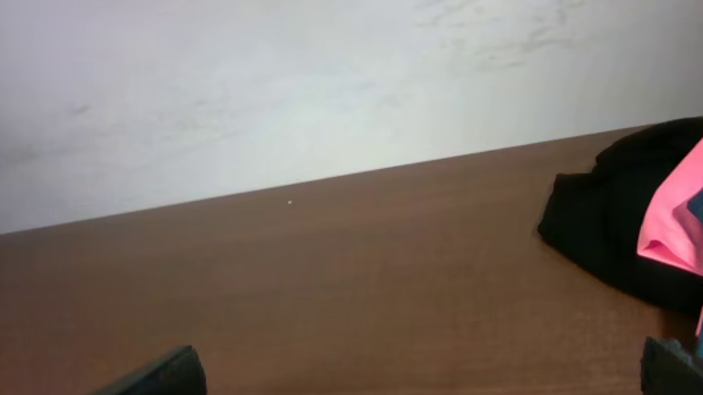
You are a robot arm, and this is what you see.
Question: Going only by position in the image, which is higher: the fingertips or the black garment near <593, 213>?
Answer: the black garment near <593, 213>

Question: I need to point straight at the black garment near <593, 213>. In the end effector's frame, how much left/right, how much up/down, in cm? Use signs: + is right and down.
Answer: 16.0, 8.5

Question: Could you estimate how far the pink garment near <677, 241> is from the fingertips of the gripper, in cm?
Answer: 27.4

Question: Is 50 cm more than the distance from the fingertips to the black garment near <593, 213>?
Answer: yes

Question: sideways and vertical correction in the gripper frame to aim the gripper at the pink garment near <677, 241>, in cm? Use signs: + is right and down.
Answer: 18.6, 7.0

